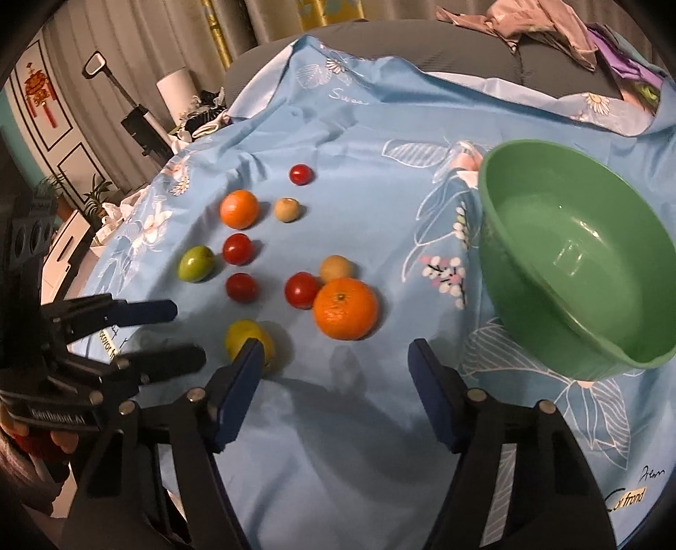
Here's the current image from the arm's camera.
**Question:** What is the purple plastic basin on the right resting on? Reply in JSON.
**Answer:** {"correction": "the basin is green, not purple", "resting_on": "a blue cloth with a floral pattern"}

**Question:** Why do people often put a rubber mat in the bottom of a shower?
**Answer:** To prevent slipping.

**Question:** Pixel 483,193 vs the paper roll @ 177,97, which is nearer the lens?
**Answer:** Pixel 483,193.

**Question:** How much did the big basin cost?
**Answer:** Can't tell from the photo.

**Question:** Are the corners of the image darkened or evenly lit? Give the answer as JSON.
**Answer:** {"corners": "darkened"}

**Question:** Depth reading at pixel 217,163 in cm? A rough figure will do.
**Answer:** ~39 centimeters.

